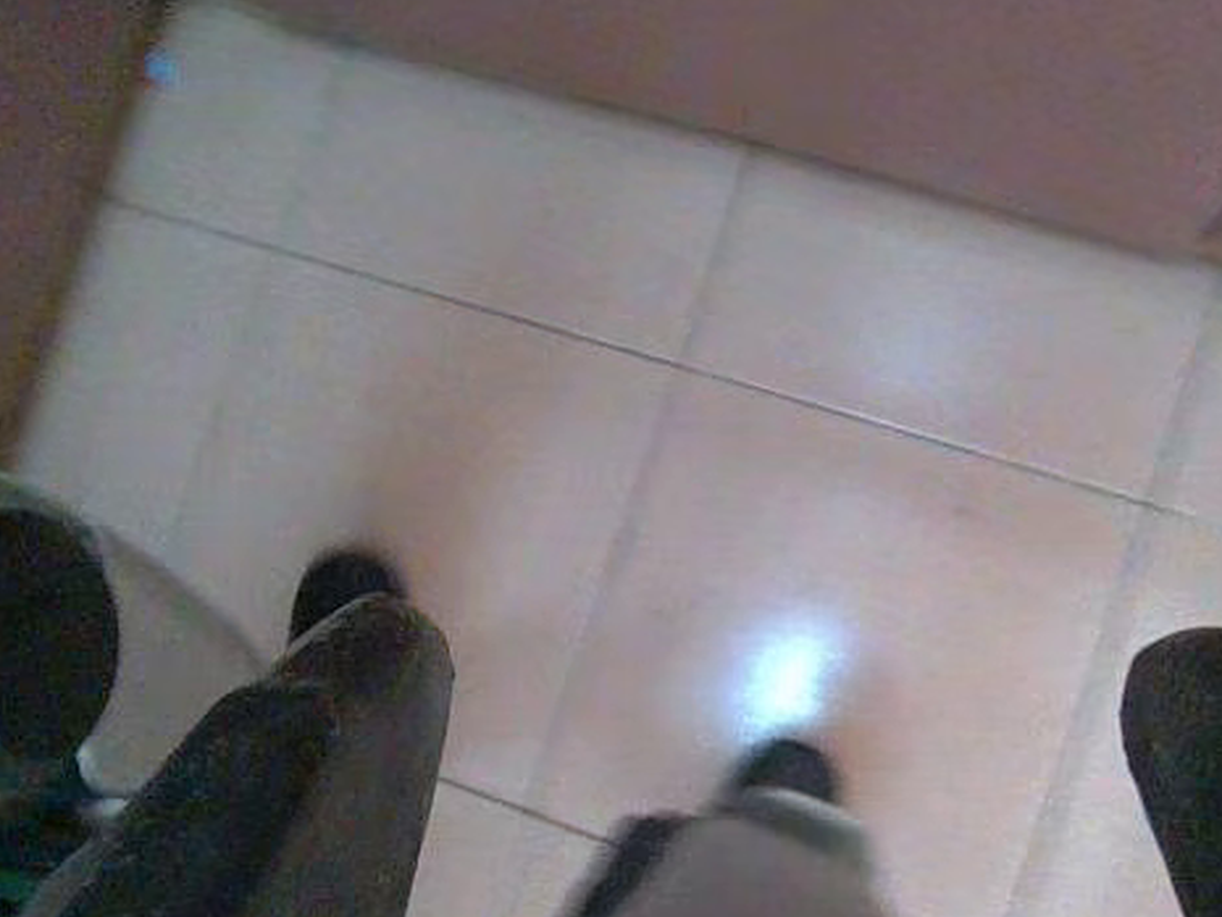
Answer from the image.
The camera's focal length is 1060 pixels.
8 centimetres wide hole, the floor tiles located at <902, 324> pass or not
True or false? False.
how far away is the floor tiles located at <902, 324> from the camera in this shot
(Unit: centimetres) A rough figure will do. Its depth is about 64 centimetres.
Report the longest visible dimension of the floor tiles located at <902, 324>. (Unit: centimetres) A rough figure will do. 29 centimetres, roughly.
